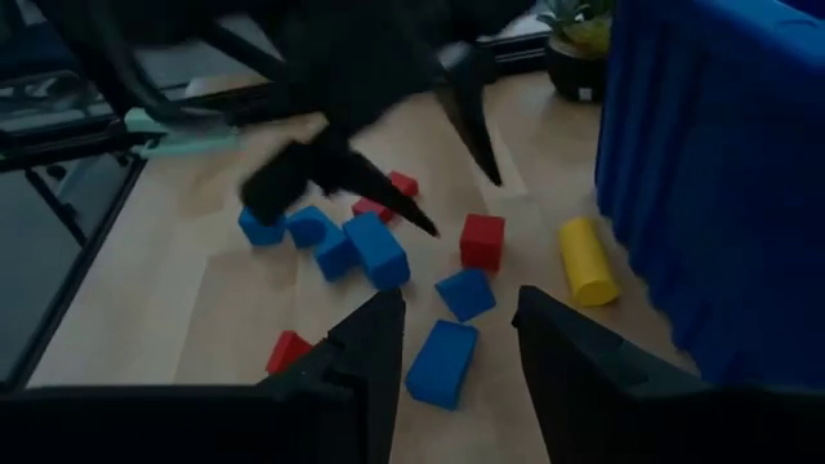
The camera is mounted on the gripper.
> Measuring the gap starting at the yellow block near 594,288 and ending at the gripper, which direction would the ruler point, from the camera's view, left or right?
Left
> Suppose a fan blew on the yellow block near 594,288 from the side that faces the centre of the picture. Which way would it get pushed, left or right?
Right
